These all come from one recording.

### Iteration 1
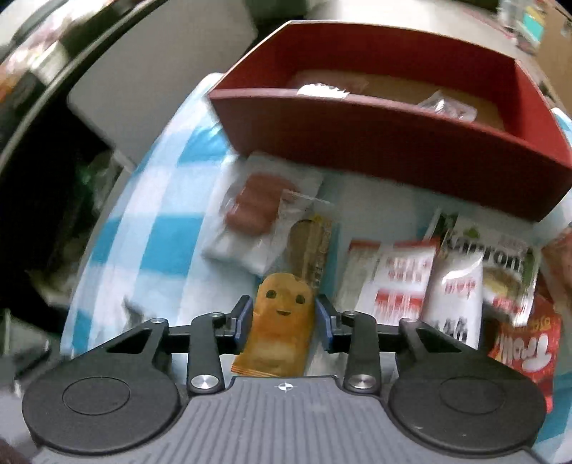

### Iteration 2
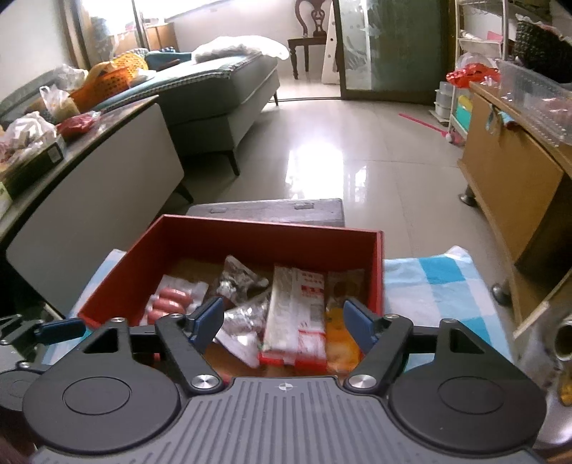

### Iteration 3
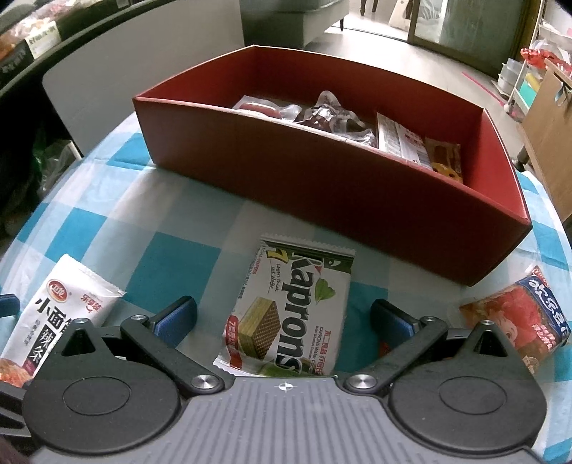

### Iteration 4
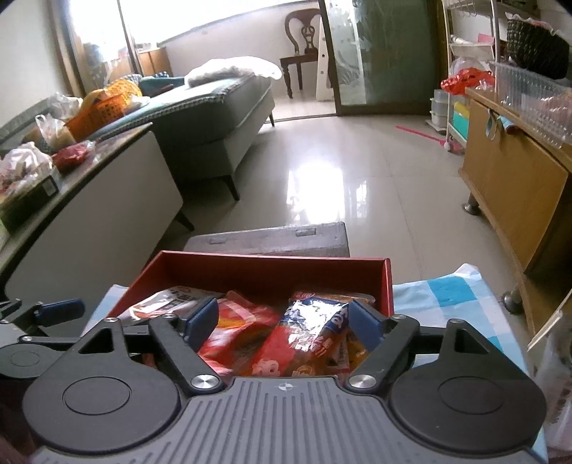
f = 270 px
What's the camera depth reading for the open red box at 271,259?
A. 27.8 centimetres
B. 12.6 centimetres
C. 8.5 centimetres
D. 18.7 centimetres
A

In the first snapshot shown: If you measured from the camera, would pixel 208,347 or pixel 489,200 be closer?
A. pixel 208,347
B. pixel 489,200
A

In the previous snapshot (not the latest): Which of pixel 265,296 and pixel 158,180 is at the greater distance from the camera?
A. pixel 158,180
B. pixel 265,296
A

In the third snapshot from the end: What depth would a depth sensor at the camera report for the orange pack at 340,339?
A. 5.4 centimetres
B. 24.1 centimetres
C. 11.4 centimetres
B

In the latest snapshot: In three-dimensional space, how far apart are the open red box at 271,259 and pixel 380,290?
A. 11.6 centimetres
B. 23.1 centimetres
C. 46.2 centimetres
A

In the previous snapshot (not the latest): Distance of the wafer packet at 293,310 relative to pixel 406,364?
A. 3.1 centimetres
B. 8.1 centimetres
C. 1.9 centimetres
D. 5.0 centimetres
B

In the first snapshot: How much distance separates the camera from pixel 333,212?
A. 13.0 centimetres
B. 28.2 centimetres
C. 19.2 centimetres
C

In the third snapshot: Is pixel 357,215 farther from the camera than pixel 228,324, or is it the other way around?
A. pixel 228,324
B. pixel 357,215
B

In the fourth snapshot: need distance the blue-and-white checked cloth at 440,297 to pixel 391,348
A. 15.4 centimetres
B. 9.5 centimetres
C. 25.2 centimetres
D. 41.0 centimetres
C

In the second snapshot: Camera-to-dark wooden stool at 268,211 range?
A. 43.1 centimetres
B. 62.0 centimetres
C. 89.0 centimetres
A

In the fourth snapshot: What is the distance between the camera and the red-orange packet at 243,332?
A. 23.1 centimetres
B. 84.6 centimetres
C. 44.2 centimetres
A

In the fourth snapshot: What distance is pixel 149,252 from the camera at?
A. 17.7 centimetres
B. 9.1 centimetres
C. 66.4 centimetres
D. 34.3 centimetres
C

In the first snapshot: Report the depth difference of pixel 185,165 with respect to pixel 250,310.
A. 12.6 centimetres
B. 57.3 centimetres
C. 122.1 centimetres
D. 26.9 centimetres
A

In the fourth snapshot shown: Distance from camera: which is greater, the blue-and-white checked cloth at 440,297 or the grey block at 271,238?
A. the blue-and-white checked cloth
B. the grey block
B

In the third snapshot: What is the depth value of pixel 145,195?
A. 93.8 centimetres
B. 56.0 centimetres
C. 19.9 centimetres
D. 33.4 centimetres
C

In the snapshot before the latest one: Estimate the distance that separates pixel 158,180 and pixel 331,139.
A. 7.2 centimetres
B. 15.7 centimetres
B

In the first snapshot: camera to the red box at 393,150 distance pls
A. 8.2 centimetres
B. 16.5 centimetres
B

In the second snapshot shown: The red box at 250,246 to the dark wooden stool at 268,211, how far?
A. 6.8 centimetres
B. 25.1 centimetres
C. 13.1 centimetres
C

